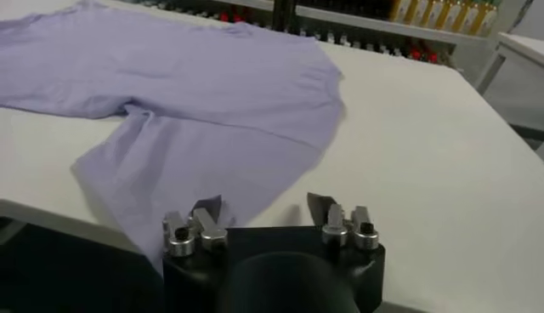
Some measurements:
1. So which is further, pixel (31, 23) or pixel (484, 53)?
Probably pixel (484, 53).
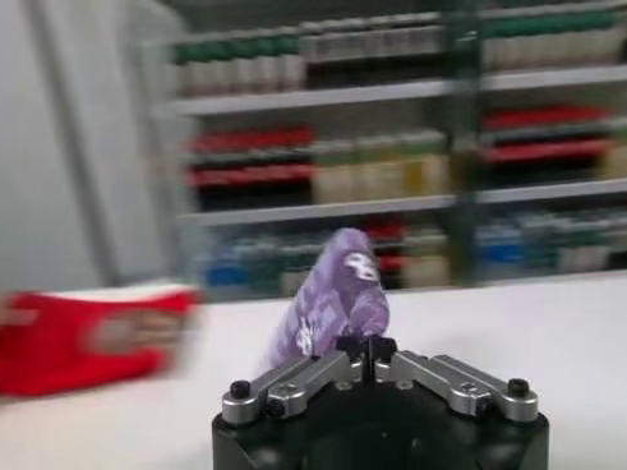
2. So which is further, pixel (105, 193) or pixel (318, 67)?
Probably pixel (105, 193).
